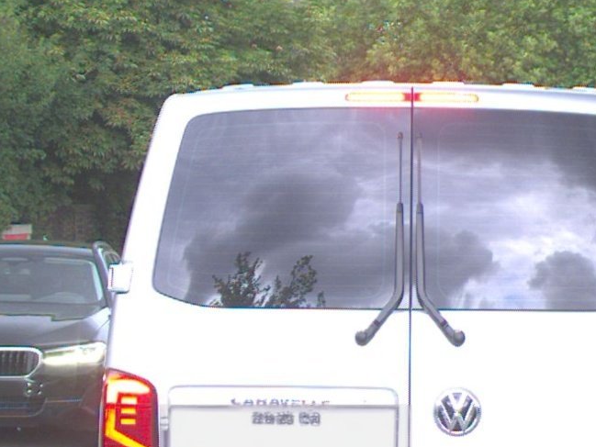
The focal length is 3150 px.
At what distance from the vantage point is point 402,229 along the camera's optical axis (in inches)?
347

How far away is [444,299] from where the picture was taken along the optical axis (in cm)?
875

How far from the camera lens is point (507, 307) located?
8.74 metres

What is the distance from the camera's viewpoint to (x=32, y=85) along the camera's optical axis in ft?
168

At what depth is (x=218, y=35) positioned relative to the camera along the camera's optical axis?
57.8 meters

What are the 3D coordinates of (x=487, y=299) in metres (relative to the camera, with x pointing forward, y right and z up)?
(8.74, 0.53, -0.21)

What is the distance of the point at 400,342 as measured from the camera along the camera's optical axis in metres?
8.67

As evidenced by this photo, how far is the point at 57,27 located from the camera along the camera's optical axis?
2077 inches

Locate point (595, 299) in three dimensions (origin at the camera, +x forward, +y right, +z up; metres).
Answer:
(8.76, 0.83, -0.21)

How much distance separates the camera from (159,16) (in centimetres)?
5652

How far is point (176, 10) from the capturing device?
57.7 m
